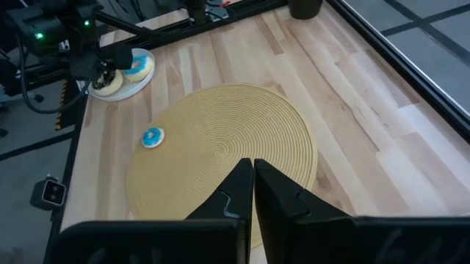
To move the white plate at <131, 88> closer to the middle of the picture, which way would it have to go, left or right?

right

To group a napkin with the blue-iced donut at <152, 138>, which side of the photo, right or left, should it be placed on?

left

